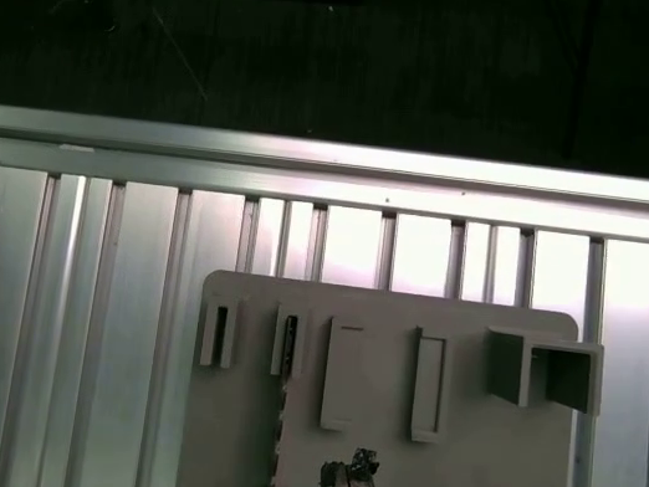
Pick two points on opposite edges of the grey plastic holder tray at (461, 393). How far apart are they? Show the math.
Real size ~ 20.9 cm
Edges: (191, 390), (570, 437)
Apparent size = sqrt((570 - 191)**2 + (437 - 390)**2) = 382 px
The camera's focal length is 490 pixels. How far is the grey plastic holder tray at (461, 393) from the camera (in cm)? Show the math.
Distance from the camera = focal length * real size / apparent size = 490 * 20.9 / 382 = 26.8 cm
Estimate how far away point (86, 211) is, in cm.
28.2
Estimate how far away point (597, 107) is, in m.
1.061
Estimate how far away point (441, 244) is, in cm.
28.0
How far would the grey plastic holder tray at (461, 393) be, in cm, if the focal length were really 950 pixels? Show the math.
Distance from the camera = focal length * real size / apparent size = 950 * 20.9 / 382 = 52.0 cm
